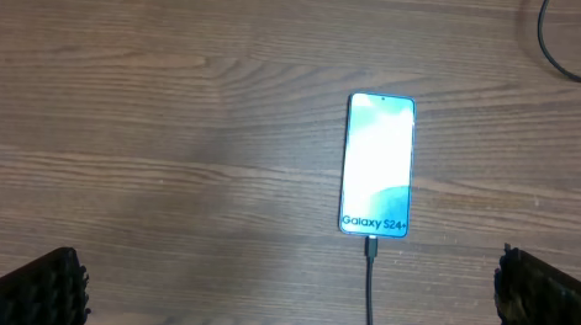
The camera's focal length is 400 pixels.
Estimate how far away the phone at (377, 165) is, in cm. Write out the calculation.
True size ≈ 15.5 cm
Edges: (373, 234), (383, 95)
Size in pixels = √((383 − 373)² + (234 − 95)²) = 139 px
Depth = focal length × true size / size in pixels = 400 × 15.5 / 139 = 44.6 cm
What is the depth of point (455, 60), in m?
0.477
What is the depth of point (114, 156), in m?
0.439
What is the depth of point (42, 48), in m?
0.454
